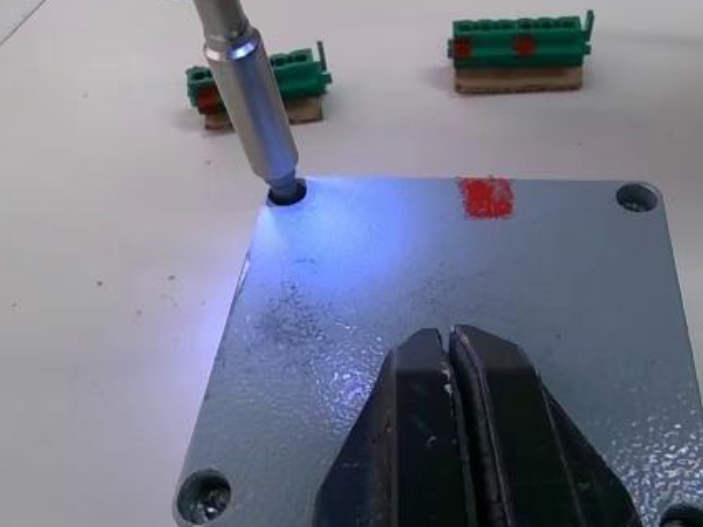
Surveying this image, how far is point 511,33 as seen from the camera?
8.57 inches

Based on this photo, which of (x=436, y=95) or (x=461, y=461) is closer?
(x=461, y=461)

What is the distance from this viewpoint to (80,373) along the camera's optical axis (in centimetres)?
16.6

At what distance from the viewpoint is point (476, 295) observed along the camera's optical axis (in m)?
0.11

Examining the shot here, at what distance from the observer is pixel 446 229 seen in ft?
0.40

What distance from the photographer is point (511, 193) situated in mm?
125

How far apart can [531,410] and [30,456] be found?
0.13 metres

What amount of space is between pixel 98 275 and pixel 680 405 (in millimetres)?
153

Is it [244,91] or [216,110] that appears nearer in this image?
[244,91]

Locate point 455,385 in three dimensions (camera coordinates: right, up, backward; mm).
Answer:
(14, -16, -85)

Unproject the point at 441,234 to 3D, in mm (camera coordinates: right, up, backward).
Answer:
(17, 5, -120)

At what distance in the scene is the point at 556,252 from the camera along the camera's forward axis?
0.12 metres

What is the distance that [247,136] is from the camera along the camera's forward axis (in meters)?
0.12

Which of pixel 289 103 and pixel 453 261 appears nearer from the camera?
pixel 453 261

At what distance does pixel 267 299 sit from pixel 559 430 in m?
0.06

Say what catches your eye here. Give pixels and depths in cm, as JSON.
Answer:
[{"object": "lid", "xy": [516, 285], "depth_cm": 11.1}]

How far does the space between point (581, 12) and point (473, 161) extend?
3.64 inches

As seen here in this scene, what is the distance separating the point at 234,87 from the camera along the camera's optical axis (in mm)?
112
